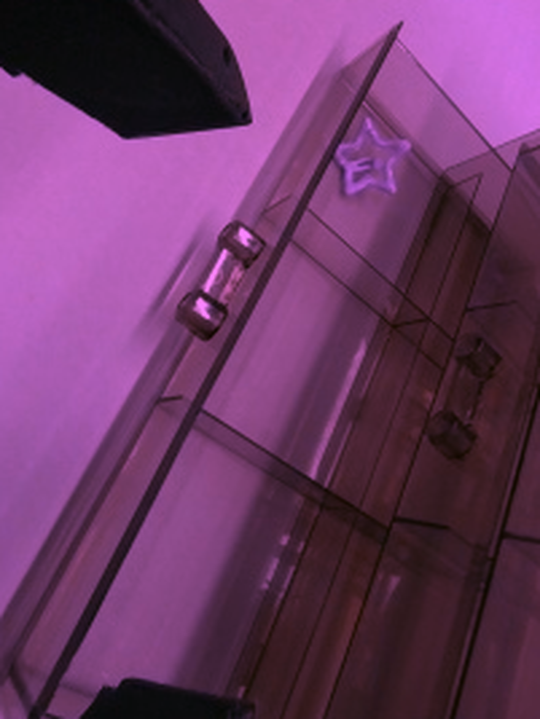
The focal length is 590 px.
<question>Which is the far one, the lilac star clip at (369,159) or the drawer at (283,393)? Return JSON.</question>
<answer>{"answer": "lilac star clip"}</answer>
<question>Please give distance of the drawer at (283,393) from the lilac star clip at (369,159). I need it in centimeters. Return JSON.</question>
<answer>{"answer_cm": 9.9}</answer>
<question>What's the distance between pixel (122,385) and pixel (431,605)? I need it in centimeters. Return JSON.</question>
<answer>{"answer_cm": 9.5}</answer>
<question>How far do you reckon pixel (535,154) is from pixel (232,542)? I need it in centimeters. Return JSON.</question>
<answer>{"answer_cm": 16.9}</answer>
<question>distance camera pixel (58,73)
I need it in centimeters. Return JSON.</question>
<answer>{"answer_cm": 7.4}</answer>
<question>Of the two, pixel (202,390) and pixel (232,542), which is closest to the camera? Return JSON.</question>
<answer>{"answer": "pixel (202,390)"}</answer>
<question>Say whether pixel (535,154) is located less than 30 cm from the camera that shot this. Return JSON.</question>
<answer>{"answer": true}</answer>
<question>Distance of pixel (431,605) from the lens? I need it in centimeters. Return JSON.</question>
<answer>{"answer_cm": 13.6}</answer>
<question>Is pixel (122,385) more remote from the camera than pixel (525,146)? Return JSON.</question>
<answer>{"answer": false}</answer>
